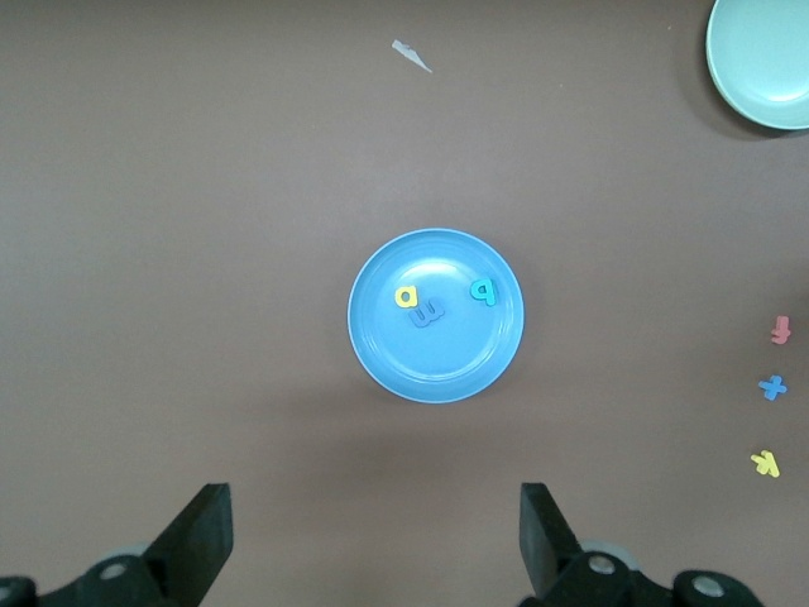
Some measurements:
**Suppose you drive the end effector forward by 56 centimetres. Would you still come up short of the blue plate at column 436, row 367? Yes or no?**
No.

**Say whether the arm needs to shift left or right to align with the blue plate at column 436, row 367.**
right

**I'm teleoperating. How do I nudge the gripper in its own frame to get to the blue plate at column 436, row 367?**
Right: 4.3 centimetres, down: 4.2 centimetres, forward: 40.7 centimetres.

